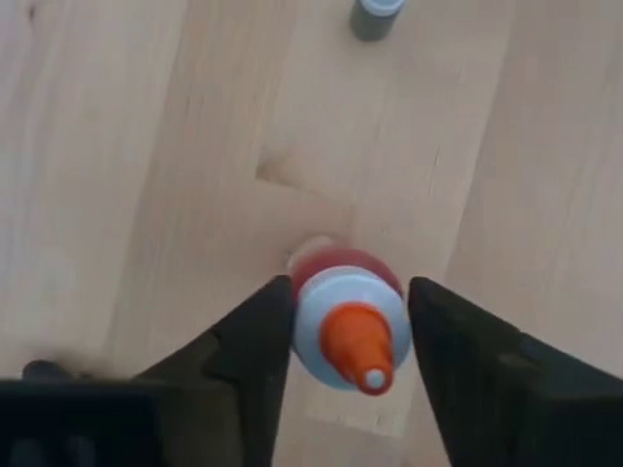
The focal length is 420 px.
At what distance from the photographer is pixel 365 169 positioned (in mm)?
189

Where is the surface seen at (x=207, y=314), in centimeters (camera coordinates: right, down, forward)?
(-4.7, 3.6, 18.9)

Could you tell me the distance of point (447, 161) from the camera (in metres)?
0.19

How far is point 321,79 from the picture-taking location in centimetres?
18.6

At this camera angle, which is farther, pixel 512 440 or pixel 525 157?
pixel 525 157

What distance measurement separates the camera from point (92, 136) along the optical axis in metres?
0.18

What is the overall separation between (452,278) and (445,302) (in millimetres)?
109

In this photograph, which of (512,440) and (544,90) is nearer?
(512,440)

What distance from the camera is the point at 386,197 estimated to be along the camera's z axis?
18.9cm

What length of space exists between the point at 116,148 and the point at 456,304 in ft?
0.52

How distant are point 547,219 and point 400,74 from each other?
9.4 centimetres

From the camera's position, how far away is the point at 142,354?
189 mm

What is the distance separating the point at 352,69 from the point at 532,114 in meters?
0.08

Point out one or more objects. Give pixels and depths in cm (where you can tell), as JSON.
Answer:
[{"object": "red dropper bottle", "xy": [340, 330], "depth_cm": 8.8}, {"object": "grey cap", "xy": [377, 13]}]

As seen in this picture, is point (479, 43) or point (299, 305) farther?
point (479, 43)

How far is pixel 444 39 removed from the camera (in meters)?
0.19

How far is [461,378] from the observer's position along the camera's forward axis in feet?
0.25

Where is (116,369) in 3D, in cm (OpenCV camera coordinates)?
(-8.8, 6.1, 18.9)
